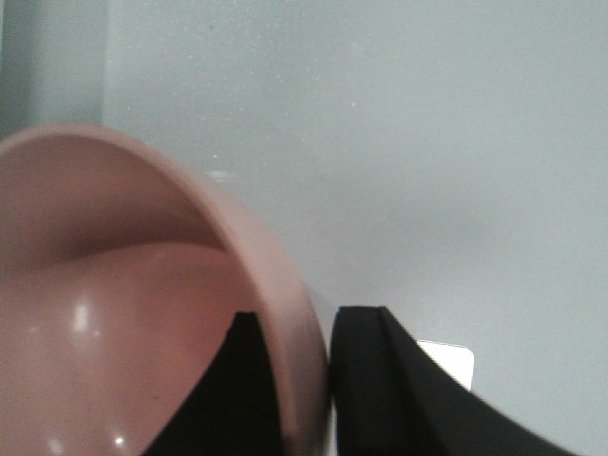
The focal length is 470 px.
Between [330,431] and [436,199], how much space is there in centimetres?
11.2

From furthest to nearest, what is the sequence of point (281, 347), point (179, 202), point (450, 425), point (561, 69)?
point (561, 69), point (179, 202), point (281, 347), point (450, 425)

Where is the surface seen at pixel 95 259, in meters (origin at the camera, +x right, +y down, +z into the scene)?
(-0.070, 0.015, 0.160)

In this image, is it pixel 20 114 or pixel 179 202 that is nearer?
pixel 179 202

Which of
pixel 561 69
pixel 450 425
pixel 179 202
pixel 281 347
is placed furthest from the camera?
pixel 561 69

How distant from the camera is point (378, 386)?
0.273 feet

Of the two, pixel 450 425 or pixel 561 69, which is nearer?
pixel 450 425

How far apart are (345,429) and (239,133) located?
128 millimetres

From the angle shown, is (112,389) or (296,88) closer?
(112,389)

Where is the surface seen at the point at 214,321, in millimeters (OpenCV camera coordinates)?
(-30, 36, 162)

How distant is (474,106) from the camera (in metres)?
0.177

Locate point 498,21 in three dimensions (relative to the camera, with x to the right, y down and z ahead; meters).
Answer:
(0.073, -0.073, 0.176)

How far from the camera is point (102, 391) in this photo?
0.160 meters

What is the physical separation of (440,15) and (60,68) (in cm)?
15.1

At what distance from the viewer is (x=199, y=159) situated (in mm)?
183

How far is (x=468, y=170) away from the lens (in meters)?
0.177

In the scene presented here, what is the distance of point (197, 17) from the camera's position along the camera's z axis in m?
0.185

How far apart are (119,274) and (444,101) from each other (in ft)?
0.439

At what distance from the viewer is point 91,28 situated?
0.190 m

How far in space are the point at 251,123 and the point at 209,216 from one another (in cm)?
4.7

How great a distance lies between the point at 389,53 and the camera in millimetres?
179

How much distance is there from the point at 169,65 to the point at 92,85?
1.29 inches

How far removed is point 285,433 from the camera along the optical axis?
0.257 feet
